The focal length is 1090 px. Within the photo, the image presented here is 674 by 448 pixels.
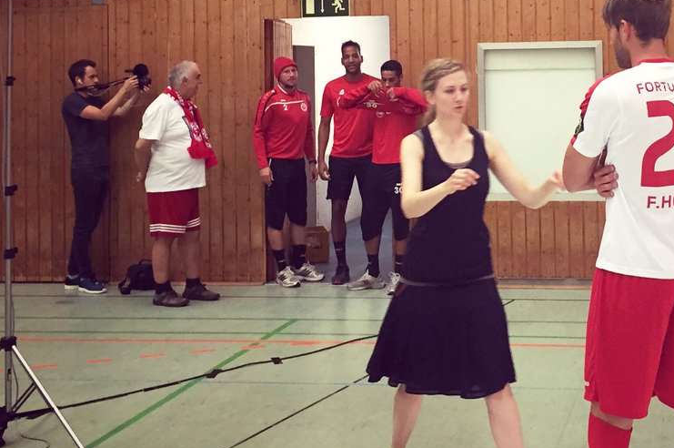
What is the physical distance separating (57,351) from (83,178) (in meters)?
2.83

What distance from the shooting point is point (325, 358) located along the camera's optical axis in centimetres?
672

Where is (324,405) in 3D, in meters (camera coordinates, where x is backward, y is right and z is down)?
(-5.64, -0.06, 0.93)

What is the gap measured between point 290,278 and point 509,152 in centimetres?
222

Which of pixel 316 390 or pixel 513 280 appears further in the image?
pixel 513 280

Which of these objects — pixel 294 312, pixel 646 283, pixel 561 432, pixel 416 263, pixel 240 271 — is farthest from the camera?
pixel 240 271

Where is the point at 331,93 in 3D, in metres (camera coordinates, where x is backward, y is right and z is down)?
(-9.37, -0.05, -1.12)

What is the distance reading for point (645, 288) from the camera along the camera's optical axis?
306cm

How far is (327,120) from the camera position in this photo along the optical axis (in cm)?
951

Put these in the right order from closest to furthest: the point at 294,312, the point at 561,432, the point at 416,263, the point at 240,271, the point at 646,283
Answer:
the point at 646,283
the point at 416,263
the point at 561,432
the point at 294,312
the point at 240,271

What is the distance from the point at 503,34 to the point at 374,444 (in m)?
5.35

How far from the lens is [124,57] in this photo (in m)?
10.0

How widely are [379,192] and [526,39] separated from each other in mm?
1930

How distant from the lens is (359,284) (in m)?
9.34

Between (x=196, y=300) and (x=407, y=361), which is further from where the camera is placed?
(x=196, y=300)

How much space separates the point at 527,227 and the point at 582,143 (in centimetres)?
644

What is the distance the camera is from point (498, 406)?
153 inches

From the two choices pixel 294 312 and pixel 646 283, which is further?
pixel 294 312

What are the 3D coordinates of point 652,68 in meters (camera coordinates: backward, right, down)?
(-3.09, 0.90, -0.44)

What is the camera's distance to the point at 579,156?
315 cm

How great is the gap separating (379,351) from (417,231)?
488 mm

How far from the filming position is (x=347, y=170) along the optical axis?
930cm

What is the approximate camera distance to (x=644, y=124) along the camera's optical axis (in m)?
3.04
